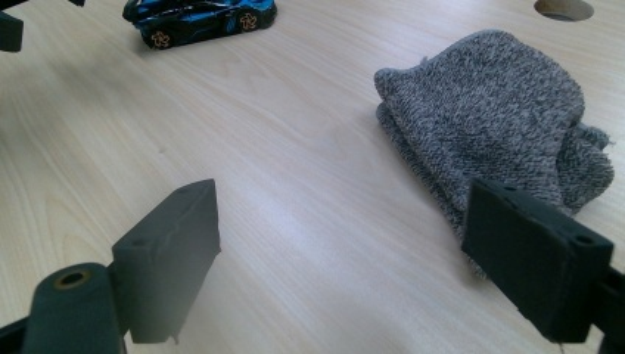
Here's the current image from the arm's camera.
Question: If you measured straight from the grey cloth @ (494, 117) to the surface at (518, 118) with a ruler, what would you get in mm?
Answer: 11 millimetres

Question: Which one's further back, the surface at (266, 74) or the surface at (276, 254)?
Answer: the surface at (266, 74)

Question: Which object, the surface at (361, 81) or the grey cloth @ (494, 117), has more distance to the camera?
Answer: the surface at (361, 81)

Question: Can you tell if the surface at (102, 179) is more than 100 millimetres away from the camera?
Answer: yes

Question: Distance from camera to the surface at (518, 118): does it exceed 300 millimetres?
Answer: no

Question: Camera distance of the surface at (419, 244) in mm?
Answer: 180 millimetres

